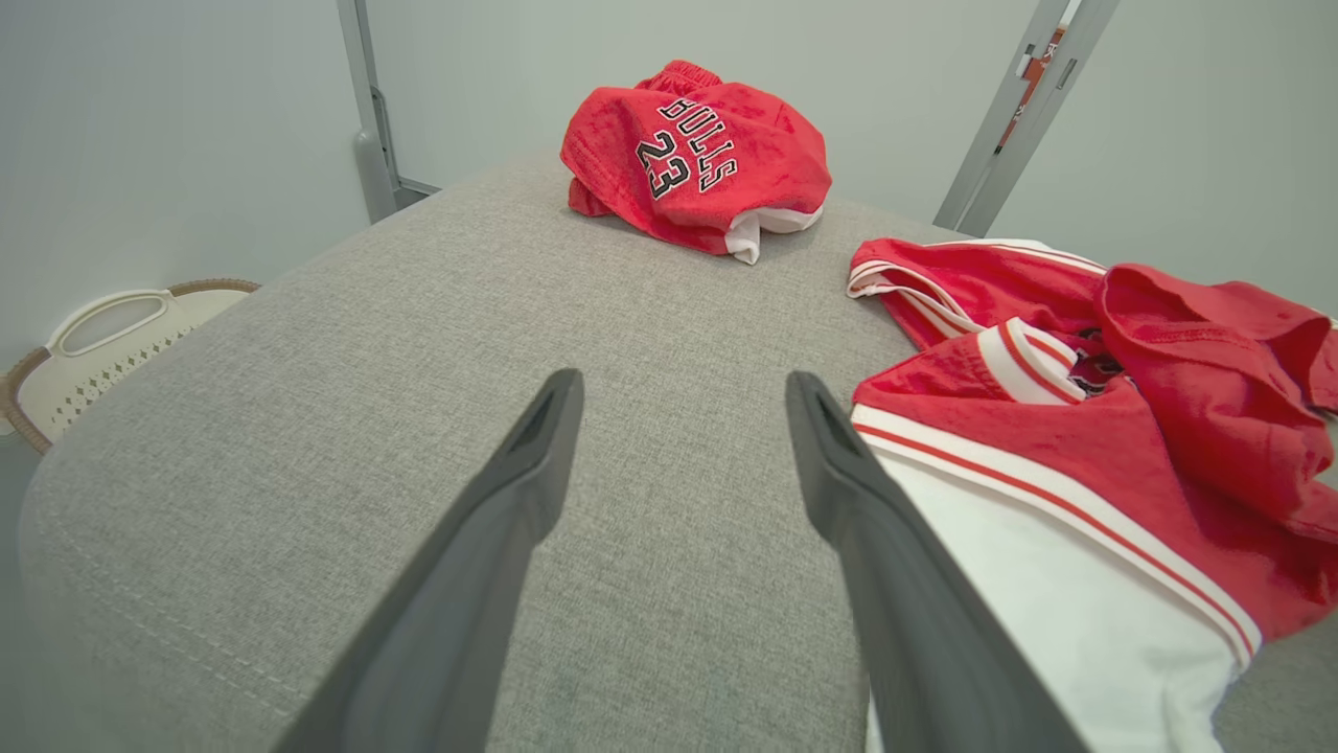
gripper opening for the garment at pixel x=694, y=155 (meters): 0.117
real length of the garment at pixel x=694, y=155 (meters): 0.169
